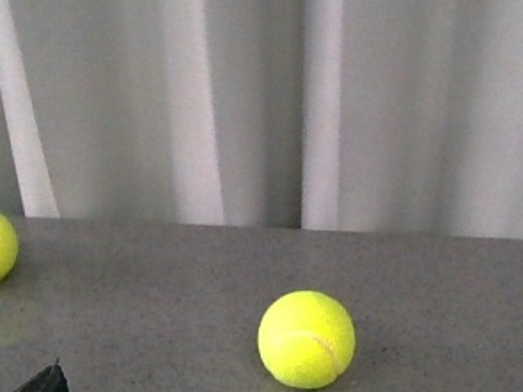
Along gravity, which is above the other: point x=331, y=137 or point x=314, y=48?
Point x=314, y=48

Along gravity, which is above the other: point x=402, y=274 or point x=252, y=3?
Point x=252, y=3

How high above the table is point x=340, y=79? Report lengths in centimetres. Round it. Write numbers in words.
Sixteen centimetres

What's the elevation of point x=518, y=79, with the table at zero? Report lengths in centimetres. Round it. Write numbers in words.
Sixteen centimetres

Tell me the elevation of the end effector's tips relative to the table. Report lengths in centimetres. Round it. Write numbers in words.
Twenty-eight centimetres

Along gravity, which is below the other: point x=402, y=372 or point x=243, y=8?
Point x=402, y=372

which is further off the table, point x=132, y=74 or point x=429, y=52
Point x=429, y=52

